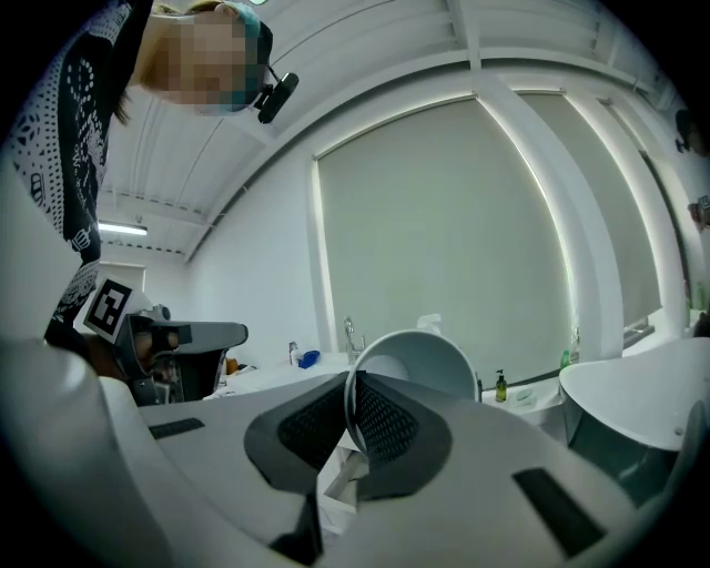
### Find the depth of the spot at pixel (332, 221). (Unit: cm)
Estimated at 125 cm.

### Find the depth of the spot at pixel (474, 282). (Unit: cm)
Estimated at 81 cm.

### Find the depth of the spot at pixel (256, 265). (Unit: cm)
Estimated at 141 cm.

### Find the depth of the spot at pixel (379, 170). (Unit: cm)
Estimated at 108 cm.

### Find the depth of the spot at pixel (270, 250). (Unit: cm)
Estimated at 132 cm.

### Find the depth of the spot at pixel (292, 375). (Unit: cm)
Estimated at 81 cm.

